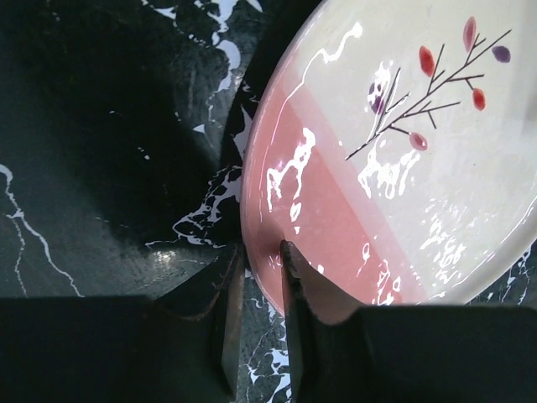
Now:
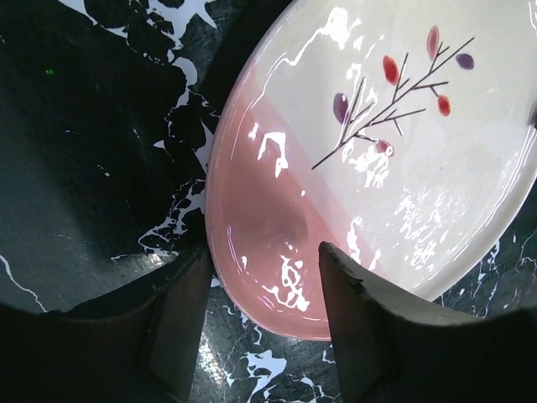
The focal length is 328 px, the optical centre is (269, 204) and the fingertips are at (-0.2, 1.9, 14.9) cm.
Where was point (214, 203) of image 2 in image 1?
[250, 191]
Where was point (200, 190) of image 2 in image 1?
[236, 177]
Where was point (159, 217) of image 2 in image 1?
[194, 204]
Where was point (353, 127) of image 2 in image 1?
[387, 118]
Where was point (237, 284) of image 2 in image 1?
[269, 277]
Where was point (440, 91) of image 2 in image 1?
[476, 84]
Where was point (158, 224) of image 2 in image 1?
[193, 211]
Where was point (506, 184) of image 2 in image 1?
out of view
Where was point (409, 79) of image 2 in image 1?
[444, 70]
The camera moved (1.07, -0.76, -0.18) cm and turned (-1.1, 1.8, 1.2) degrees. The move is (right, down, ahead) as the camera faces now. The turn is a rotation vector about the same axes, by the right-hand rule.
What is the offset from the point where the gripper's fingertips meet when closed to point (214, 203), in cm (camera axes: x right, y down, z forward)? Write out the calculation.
Match in image 1: (250, 191)
Lens distortion: small
Corrected for the turn = (250, 191) rotated by (1.1, -1.8, -1.2) degrees = (239, 185)
Parallax in x = 239 - 214 = 25 px
Pixels from centre = 239 - 269 = -30 px
Depth = (focal length * move right - pixels from centre * move ahead) / parallax = (328 * 1.07 - (-30) * (-0.18)) / 25 = (350.96 - 5.4) / 25 = 345.56 / 25 = 13.8 cm
Right of the camera = (x - centre x) * depth / focal length = (214 - 269) * 13.8 / 328 = -2.3 cm
Down from the camera = (y - centre y) * depth / focal length = (203 - 204) * 13.8 / 328 = 0.0 cm
From the fingertips = (right, down, depth) - fingertips = (-2.3, 0.0, 13.8) - (-0.2, 1.9, 14.9) = (-2.1, -1.9, -1.1) cm
Between the fingers? no
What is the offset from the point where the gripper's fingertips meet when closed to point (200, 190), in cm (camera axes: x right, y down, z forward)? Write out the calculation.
Match in image 1: (236, 177)
Lens distortion: small
Corrected for the turn = (236, 177) rotated by (1.1, -1.8, -1.2) degrees = (225, 171)
Parallax in x = 225 - 200 = 25 px
Pixels from centre = 225 - 269 = -44 px
Depth = (focal length * move right - pixels from centre * move ahead) / parallax = (328 * 1.07 - (-44) * (-0.18)) / 25 = (350.96 - 7.92) / 25 = 343.04 / 25 = 13.7 cm
Right of the camera = (x - centre x) * depth / focal length = (200 - 269) * 13.7 / 328 = -2.9 cm
Down from the camera = (y - centre y) * depth / focal length = (190 - 204) * 13.7 / 328 = -0.6 cm
From the fingertips = (right, down, depth) - fingertips = (-2.9, -0.6, 13.7) - (-0.2, 1.9, 14.9) = (-2.7, -2.5, -1.2) cm
Between the fingers? no
